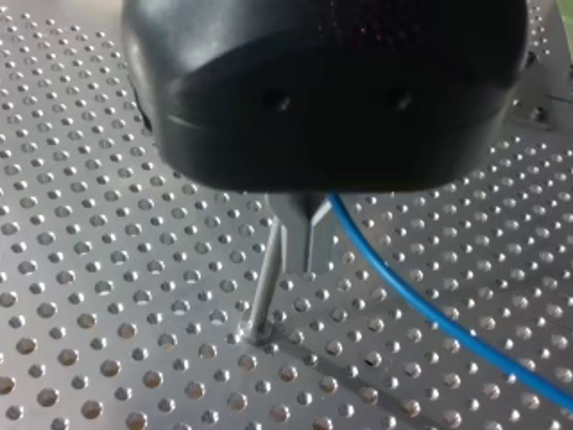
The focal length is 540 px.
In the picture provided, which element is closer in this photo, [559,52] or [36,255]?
[36,255]

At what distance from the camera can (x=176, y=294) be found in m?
0.277

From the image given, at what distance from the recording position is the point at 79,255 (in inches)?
11.13

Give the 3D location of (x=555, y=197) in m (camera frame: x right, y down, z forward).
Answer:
(0.182, -0.011, 0.376)

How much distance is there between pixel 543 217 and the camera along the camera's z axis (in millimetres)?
362

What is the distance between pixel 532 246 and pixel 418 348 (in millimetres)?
115

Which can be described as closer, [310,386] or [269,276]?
[269,276]

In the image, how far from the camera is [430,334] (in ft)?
0.943

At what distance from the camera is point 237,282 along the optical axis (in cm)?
28.8

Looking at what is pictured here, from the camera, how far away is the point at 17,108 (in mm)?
345

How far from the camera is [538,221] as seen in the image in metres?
0.358

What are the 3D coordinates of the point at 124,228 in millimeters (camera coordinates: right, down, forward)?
(-90, 7, 299)

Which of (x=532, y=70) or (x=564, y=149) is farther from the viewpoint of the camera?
(x=532, y=70)

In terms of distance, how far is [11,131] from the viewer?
13.05 inches

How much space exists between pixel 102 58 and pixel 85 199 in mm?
138

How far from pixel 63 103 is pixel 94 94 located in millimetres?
21

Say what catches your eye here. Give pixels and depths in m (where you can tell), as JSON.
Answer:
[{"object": "upright post", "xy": [265, 287], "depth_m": 0.240}, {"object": "cable", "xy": [453, 330]}]

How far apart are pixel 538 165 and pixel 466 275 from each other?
0.413 feet
